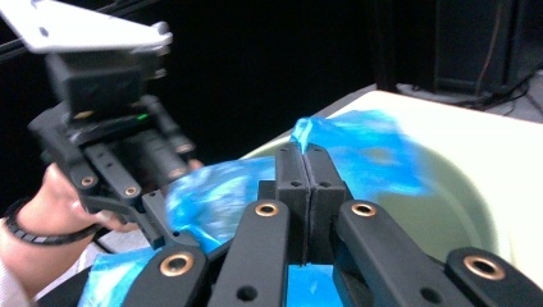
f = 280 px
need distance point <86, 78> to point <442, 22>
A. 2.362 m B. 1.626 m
B
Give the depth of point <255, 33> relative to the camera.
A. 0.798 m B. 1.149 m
B
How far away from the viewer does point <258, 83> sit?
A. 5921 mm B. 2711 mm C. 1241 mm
C
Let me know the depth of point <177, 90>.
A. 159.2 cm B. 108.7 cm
B
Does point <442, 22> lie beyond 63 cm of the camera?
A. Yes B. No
A
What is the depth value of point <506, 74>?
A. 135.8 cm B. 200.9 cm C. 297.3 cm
A
